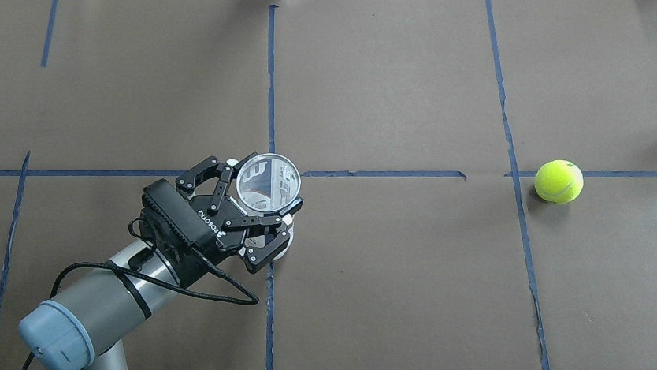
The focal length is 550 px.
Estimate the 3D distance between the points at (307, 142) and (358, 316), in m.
0.30
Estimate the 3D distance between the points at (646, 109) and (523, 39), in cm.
23.8
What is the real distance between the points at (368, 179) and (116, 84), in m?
0.46
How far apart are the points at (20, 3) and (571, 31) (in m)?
1.01
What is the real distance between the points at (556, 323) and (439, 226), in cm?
22.1
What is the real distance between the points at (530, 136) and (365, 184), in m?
0.30
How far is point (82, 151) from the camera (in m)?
0.91
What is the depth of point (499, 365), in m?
0.79
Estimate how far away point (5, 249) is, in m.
0.84
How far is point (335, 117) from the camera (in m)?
0.94
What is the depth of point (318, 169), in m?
0.90
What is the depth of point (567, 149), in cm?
91.5
